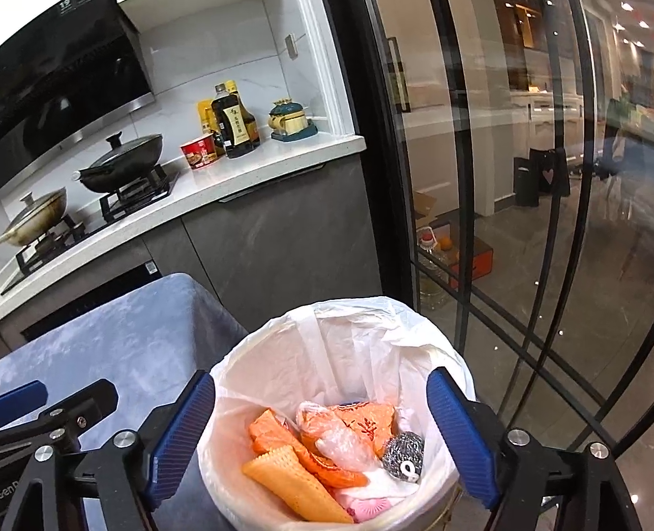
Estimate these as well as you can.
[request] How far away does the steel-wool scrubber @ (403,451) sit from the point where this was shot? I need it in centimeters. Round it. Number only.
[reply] 32
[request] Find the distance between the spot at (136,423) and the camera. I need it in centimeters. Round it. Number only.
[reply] 26
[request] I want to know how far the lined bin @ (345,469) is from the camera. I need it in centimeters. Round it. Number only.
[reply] 31
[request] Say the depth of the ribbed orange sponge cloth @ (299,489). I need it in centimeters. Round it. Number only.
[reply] 26
